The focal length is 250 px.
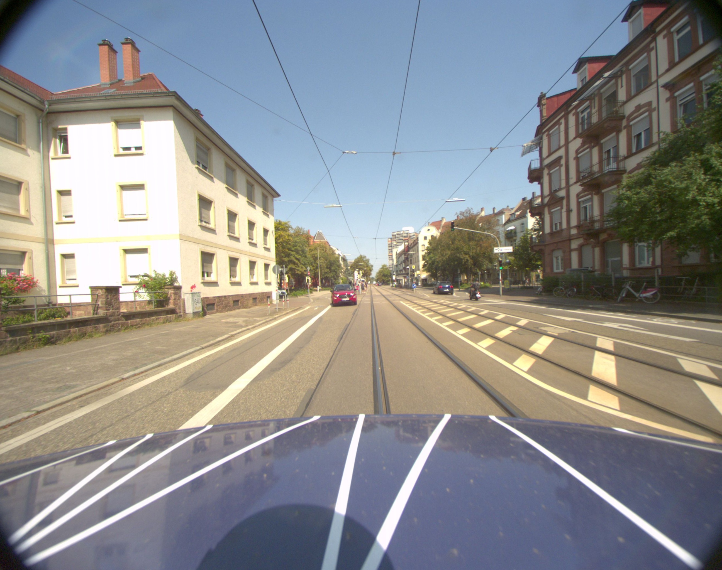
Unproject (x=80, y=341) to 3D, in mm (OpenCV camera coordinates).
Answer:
(-8494, 1605, 7636)

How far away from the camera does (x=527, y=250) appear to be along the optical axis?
3084 cm

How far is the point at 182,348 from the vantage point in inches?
288

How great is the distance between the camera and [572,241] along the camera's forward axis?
21.4 meters

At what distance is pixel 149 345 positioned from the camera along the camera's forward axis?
7.65 m

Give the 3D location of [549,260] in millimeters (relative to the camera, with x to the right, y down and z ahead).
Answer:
(17839, -2590, 24220)

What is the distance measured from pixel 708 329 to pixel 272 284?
23856mm

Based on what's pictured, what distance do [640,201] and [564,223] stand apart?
14.5 metres

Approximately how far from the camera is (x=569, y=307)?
13.3 metres

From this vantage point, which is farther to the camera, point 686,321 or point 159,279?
point 159,279

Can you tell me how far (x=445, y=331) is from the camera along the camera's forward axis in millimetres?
8787

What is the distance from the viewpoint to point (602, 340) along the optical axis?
6.62 m

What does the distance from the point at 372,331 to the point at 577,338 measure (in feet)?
19.3

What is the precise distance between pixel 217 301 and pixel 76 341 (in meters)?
7.13

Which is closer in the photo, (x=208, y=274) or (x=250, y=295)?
(x=208, y=274)

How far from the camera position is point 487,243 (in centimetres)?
3945

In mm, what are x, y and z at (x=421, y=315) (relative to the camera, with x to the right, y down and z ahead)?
(3120, 1432, 13323)

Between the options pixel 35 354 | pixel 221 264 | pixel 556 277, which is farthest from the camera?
pixel 556 277

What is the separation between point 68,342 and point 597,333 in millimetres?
15499

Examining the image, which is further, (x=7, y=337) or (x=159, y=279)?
(x=159, y=279)

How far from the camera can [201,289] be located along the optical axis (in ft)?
43.5

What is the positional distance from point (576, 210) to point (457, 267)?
22.2 metres

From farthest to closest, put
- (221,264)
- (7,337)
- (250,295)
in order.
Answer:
(250,295)
(221,264)
(7,337)
